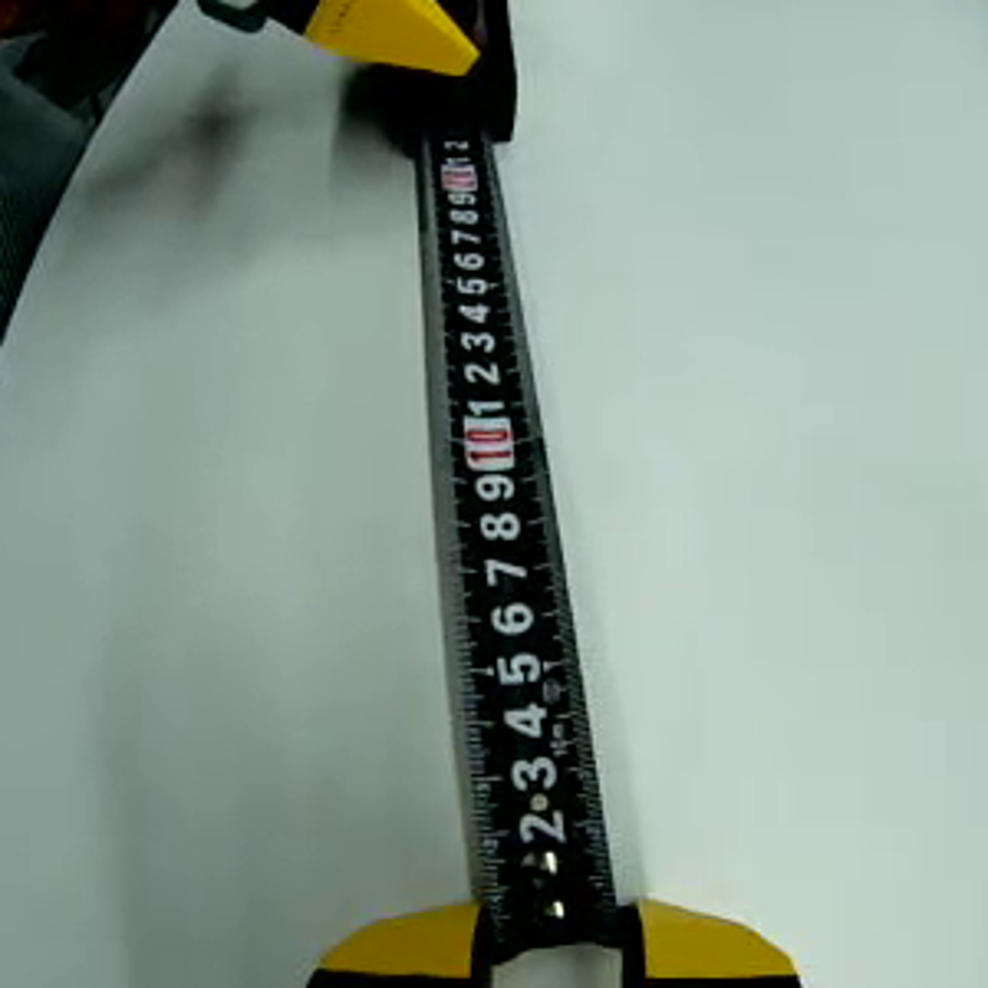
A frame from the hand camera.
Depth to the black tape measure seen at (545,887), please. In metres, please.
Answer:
That's 0.108 m.
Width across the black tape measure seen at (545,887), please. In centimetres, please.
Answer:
2.2 cm wide.
